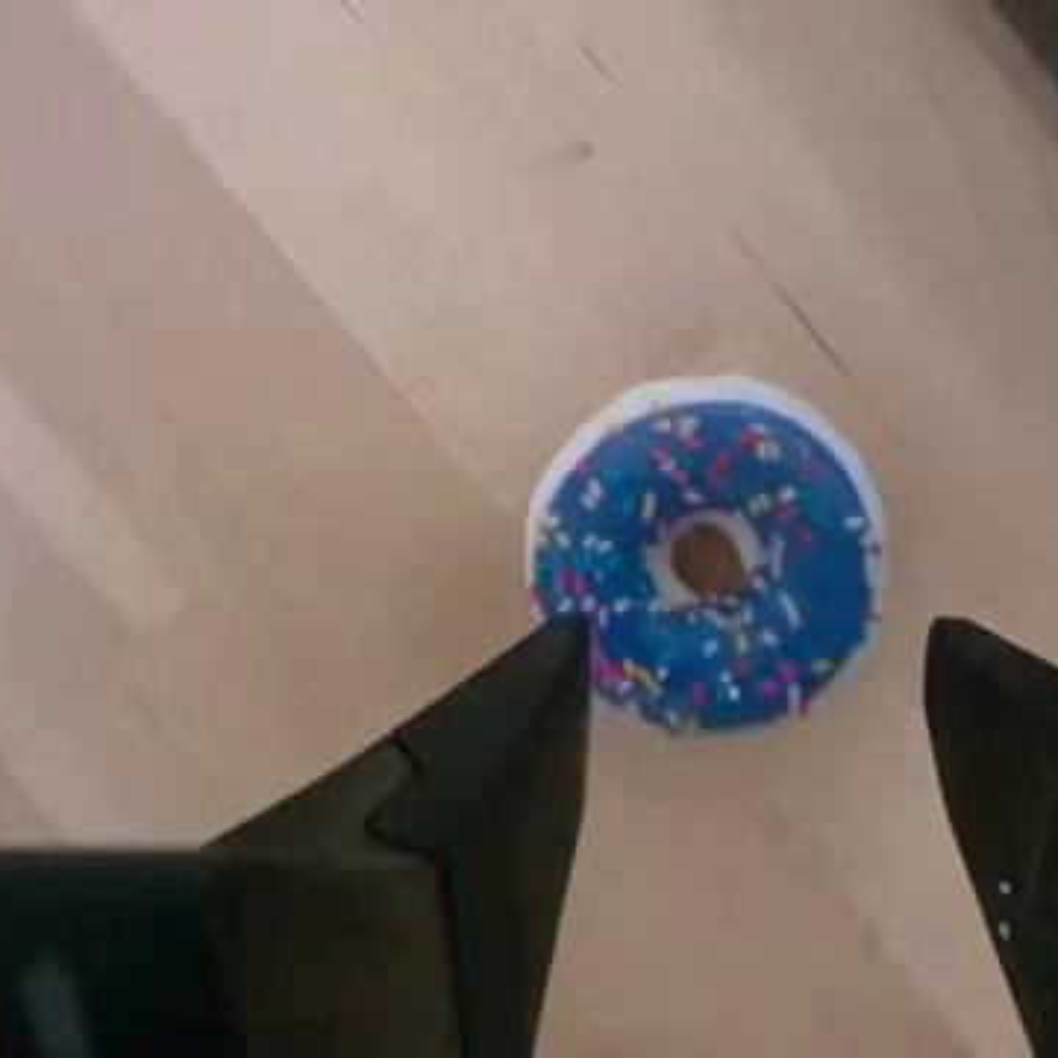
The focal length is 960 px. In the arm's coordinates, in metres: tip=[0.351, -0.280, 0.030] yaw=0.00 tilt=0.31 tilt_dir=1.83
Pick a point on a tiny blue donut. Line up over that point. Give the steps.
Tiny blue donut: pixel (706, 454)
Going straight down, the gripper lands at: (759, 654)
Gap right in the picture ≈ -0.007 m
Gap up in the picture ≈ 0.027 m
Picture right, in the arm's axes = (cos(yaw), sin(yaw)) = (cos(0.00), sin(0.00)) = (1.000, 0.000)
Picture up, in the arm's axes = (-sin(yaw), cos(yaw)) = (0.000, 1.000)
Move = gap right × picture right + gap up × picture up = -0.007 × (1.000, 0.000) + 0.027 × (0.000, 1.000) = (-0.007, 0.027) m
New position = tip + move = (0.351, -0.280) + (-0.007, 0.027) = (0.344, -0.253) m
Length of the move = √((-0.007)² + 0.027²) = 0.028 m
Lined up before the move (within 0.02 m)? 0.028 ≥ 0.02, so no
